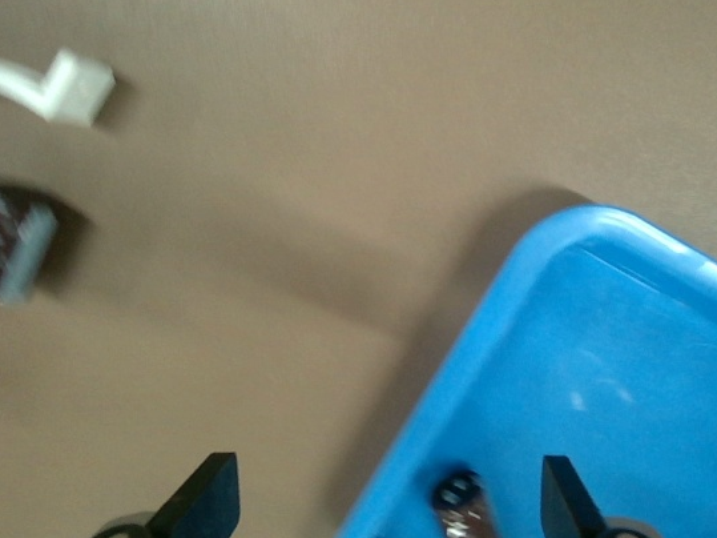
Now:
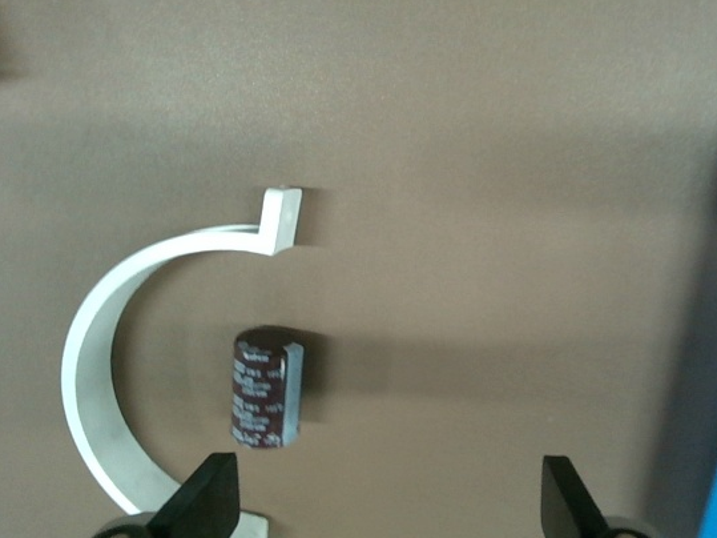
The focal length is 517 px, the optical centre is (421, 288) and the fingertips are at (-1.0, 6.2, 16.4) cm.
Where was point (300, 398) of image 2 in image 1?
[39, 269]
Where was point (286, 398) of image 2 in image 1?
[19, 261]
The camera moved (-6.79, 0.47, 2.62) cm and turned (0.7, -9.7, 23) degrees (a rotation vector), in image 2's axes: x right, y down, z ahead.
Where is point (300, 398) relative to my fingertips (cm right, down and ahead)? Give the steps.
In image 1: (39, 269)
Lens distortion: small
With the camera's turn undone = (39, 269) rotated by (-0.7, 9.7, -23) degrees = (179, 397)
Disparity in x = 179 - 300 = -121 px
Pixels from centre = 179 - 421 = -242 px
Depth = (focal length × move right - pixels from centre × move ahead) / disparity = (517 × (-6.79) - (-242) × 2.62) / (-121) = (-3510.43 - (-634.04)) / (-121) = -2876.39 / (-121) = 23.8 cm
Right of the camera = (x - centre x) × depth / focal length = (300 - 421) × 23.8 / 517 = -5.6 cm
Down from the camera = (y - centre y) × depth / focal length = (398 - 288) × 23.8 / 517 = 5.1 cm
From the fingertips = (right, down, depth) - fingertips = (-5.6, 5.1, 23.8) - (-1.0, 6.2, 16.4) = (-4.6, -1.1, 7.4) cm
If I closed now, would that point be between the fingertips? no
